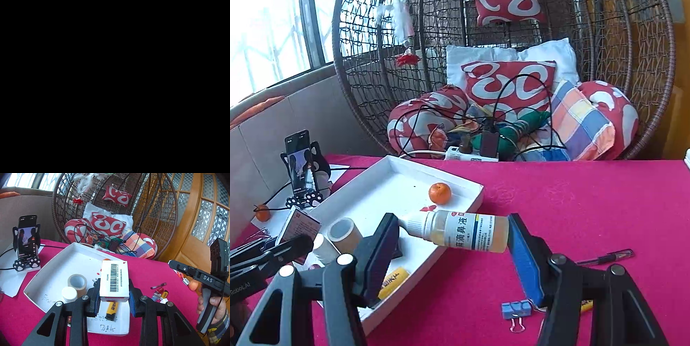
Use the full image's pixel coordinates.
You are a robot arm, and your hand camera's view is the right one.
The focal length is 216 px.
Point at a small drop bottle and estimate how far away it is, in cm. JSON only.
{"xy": [464, 231], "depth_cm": 10.9}
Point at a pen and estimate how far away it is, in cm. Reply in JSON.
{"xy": [604, 258], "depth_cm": 21.6}
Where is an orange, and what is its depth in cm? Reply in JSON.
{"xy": [439, 193], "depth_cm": 37.3}
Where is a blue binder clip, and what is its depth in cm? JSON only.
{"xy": [517, 309], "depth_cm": 19.3}
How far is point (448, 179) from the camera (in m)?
0.40
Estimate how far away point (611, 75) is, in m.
0.56
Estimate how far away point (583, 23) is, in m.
0.62
